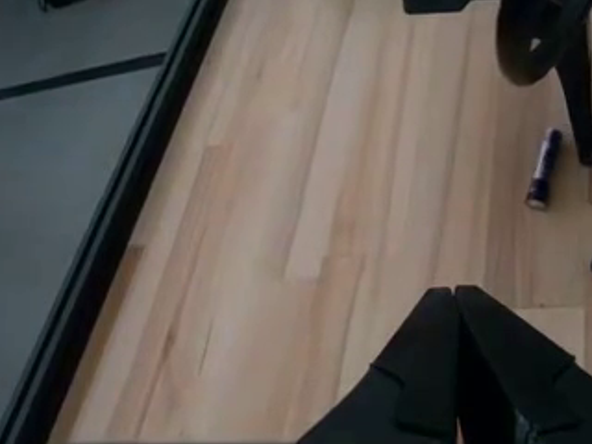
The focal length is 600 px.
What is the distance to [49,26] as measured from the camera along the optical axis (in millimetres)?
2847

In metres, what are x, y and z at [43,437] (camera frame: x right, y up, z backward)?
(-0.141, -0.122, -0.366)

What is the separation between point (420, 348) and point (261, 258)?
0.915 ft

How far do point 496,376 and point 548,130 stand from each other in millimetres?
253

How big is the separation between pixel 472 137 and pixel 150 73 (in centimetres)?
204.3

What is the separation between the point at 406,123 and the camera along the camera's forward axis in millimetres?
351

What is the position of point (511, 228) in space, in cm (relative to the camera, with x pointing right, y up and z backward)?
(10.5, -0.3, -28.1)

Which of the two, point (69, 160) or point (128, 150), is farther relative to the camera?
point (69, 160)

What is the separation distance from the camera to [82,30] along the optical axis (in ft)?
8.739

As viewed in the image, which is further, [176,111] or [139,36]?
[139,36]

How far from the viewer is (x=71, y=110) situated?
233.8cm

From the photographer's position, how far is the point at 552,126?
0.974ft

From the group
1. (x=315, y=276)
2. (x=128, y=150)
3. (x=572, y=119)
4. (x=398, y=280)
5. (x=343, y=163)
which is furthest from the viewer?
(x=128, y=150)

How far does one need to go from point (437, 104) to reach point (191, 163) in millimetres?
180

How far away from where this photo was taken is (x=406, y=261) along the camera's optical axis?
303 mm

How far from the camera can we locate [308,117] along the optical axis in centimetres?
39.8

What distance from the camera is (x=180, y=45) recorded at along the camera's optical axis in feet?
1.629

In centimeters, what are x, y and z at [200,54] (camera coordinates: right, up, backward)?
(-7.4, 13.5, -49.5)

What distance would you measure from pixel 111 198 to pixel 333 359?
0.213 metres

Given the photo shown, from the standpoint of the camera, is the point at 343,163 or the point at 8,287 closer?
the point at 343,163

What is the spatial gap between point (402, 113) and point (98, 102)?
209.5cm

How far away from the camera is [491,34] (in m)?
0.353

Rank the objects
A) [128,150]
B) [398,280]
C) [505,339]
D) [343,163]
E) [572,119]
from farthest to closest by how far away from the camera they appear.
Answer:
[128,150]
[343,163]
[398,280]
[572,119]
[505,339]
